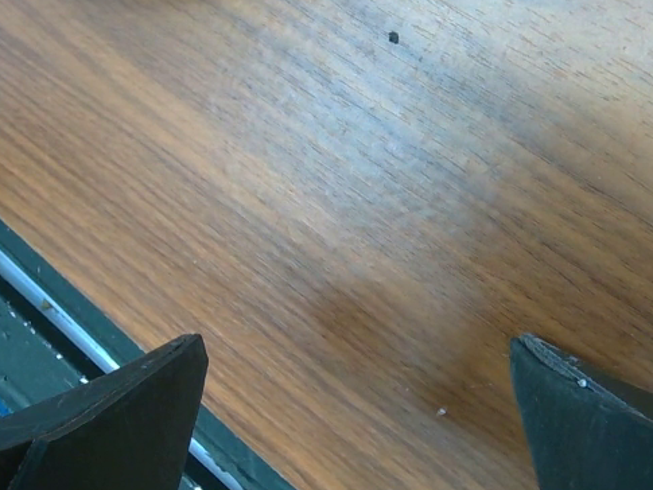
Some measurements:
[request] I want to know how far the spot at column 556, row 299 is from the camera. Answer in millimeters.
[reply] Maybe 140 mm.
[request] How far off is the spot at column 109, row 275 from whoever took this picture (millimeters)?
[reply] 226 mm.
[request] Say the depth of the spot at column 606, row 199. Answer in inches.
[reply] About 5.1 in from the camera.
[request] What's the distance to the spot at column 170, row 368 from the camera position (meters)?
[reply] Estimated at 0.125 m.
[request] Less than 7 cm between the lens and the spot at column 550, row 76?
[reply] no
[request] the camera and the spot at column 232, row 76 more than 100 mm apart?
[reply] yes
